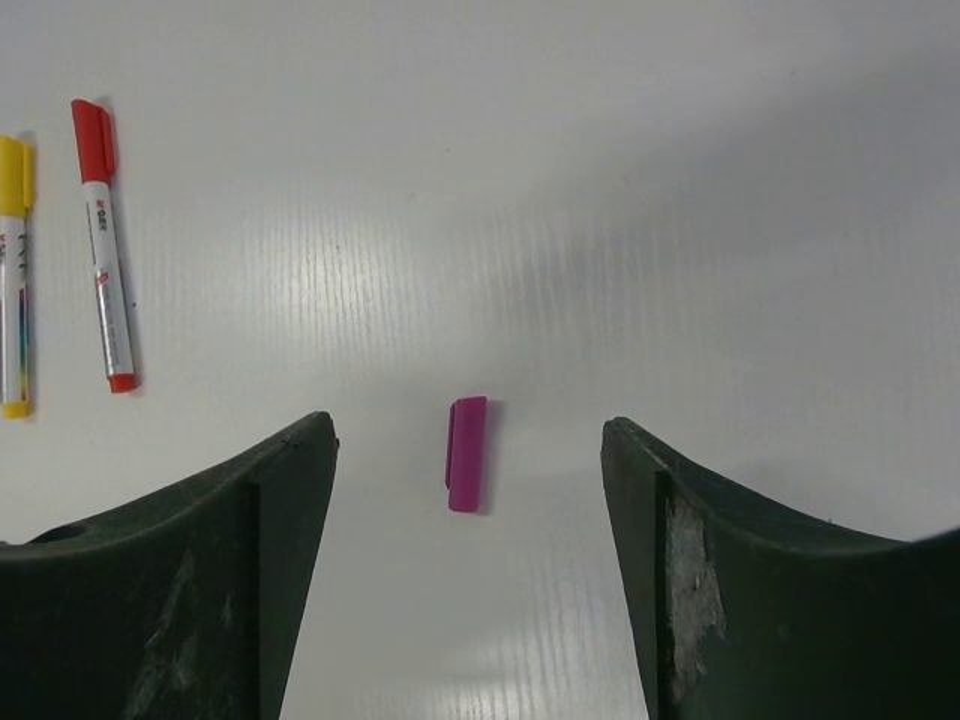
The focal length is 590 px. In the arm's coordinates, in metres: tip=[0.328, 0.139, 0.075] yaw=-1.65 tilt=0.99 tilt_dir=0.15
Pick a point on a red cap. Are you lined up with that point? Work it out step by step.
Red cap: pixel (92, 120)
Where the gripper would land if lowered straight down: (542, 415)
Offset right in the picture ≈ -0.215 m
Offset up in the picture ≈ 0.136 m
Picture right, in the arm's axes = (cos(yaw), sin(yaw)) = (cos(-1.65), sin(-1.65)) = (-0.079, -0.997)
Picture up, in the arm's axes = (-sin(yaw), cos(yaw)) = (0.997, -0.079)
Move = offset right × picture right + offset up × picture up = -0.215 × (-0.079, -0.997) + 0.136 × (0.997, -0.079) = (0.153, 0.204) m
New position = tip + move = (0.328, 0.139) + (0.153, 0.204) = (0.481, 0.343) m
Distance to move = √(0.153² + 0.204²) = 0.255 m
Lined up (within 0.02 m)? 0.255 ≥ 0.02, so no
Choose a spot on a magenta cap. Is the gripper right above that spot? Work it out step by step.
Magenta cap: pixel (468, 413)
Where the gripper would land if lowered straight down: (542, 415)
Offset right in the picture ≈ -0.025 m
Offset up in the picture ≈ 0.001 m
Picture right, in the arm's axes = (cos(yaw), sin(yaw)) = (cos(-1.65), sin(-1.65)) = (-0.079, -0.997)
Picture up, in the arm's axes = (-sin(yaw), cos(yaw)) = (0.997, -0.079)
Move = offset right × picture right + offset up × picture up = -0.025 × (-0.079, -0.997) + 0.001 × (0.997, -0.079) = (0.003, 0.025) m
New position = tip + move = (0.328, 0.139) + (0.003, 0.025) = (0.331, 0.164) m
Distance to move = √(0.003² + 0.025²) = 0.025 m
Lined up (within 0.02 m)? 0.025 ≥ 0.02, so no
